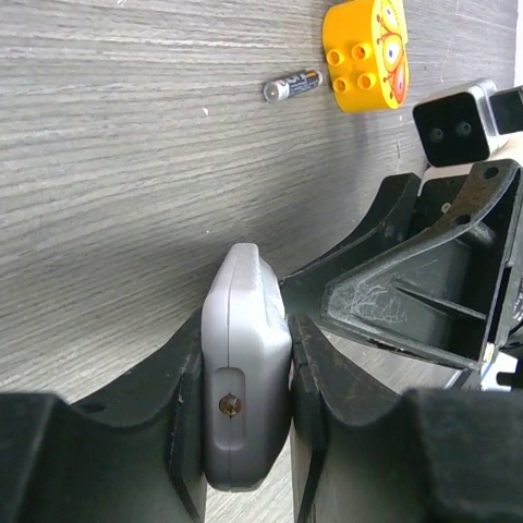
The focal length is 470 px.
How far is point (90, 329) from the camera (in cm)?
17.4
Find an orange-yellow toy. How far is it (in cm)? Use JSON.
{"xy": [364, 29], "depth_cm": 25.4}
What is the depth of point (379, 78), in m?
0.263
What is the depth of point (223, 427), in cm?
10.5
